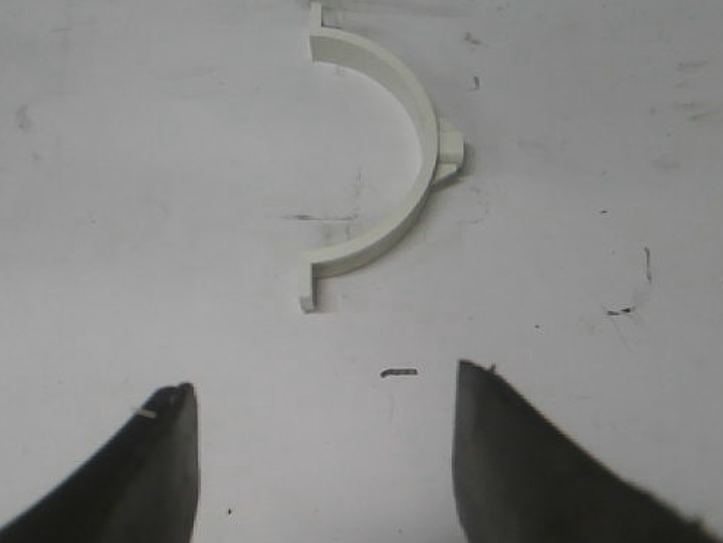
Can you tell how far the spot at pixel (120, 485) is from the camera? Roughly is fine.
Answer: 8 cm
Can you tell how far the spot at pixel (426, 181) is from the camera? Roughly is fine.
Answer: 32 cm
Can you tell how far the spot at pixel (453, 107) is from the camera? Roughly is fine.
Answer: 36 cm
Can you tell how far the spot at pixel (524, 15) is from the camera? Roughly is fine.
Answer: 37 cm
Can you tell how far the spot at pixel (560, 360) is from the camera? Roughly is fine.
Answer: 31 cm
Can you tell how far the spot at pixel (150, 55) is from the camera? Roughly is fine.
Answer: 37 cm
